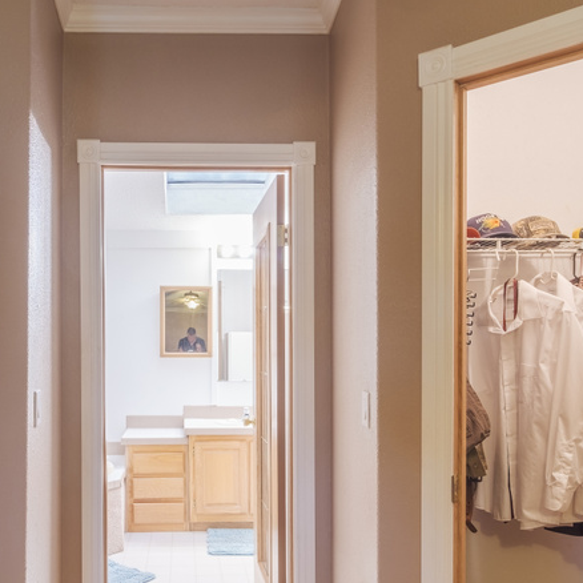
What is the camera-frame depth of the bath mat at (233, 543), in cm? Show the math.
Edge pixels: (206, 542), (253, 542)
Real size across the view ≈ 33.1 cm
Size in the image = 253 - 206 = 47 px
Focal length ≈ 610 px
Distance from the camera = focal length · real size / size in the image = 610 · 33.1 / 47 = 429.6 cm
